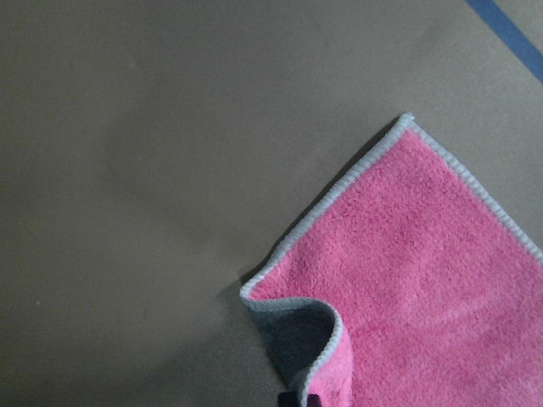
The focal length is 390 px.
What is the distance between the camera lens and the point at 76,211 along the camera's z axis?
196mm

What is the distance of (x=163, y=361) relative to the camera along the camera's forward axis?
0.208 metres

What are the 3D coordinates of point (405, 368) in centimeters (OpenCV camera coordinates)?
(7.3, 8.9, 21.5)

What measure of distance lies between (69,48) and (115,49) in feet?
0.071

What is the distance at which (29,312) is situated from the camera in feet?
0.657

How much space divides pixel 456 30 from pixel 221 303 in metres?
0.184

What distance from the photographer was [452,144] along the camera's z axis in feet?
0.673

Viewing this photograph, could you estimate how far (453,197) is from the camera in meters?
0.206

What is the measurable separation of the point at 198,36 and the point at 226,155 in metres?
0.058

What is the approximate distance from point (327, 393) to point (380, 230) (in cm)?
8.3

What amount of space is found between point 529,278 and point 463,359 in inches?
2.23

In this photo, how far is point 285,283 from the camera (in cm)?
20.4

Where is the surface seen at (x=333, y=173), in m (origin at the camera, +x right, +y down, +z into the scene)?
(0.031, -0.017, 0.202)

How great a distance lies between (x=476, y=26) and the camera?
7.83 inches

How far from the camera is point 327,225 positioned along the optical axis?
0.202 m

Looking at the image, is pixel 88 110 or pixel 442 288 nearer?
pixel 88 110

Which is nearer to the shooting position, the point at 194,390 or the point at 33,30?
the point at 33,30

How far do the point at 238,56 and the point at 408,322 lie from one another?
164 millimetres

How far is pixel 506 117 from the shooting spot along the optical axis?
0.674ft

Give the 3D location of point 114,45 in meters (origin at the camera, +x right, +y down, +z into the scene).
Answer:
(-0.075, -0.076, 0.187)
